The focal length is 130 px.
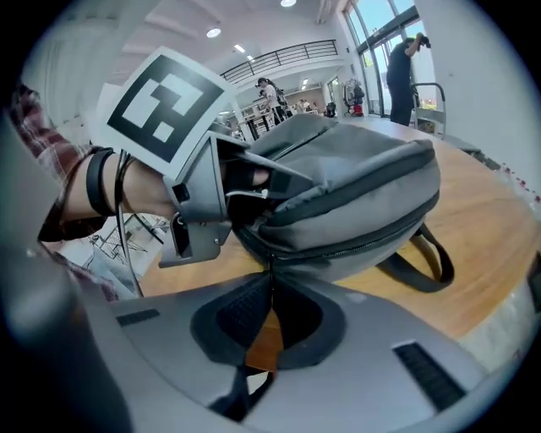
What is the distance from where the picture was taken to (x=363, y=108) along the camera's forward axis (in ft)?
11.549

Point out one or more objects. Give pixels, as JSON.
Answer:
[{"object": "black carry strap", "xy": [427, 258]}, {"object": "zipper", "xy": [363, 245]}]

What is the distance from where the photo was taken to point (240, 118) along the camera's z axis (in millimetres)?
5606

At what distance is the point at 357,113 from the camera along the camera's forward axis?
3803 millimetres

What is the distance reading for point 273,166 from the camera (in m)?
0.152
